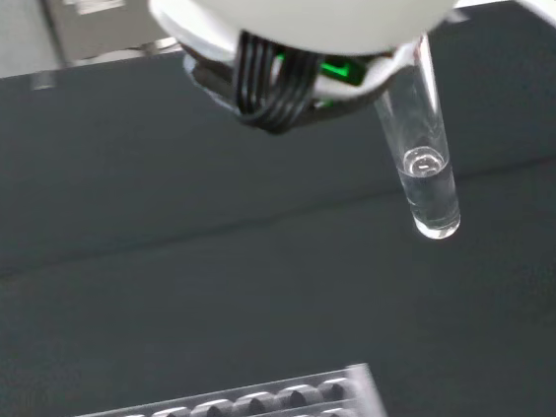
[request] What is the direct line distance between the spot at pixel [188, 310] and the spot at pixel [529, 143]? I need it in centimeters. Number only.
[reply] 38.5
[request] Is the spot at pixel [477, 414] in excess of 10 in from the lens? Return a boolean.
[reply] True
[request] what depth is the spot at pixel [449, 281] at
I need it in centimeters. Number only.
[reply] 48.9
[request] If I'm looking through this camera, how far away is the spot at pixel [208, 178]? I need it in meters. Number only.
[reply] 0.583
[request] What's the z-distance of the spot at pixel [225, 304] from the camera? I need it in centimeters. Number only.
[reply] 47.3
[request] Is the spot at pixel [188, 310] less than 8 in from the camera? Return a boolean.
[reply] False
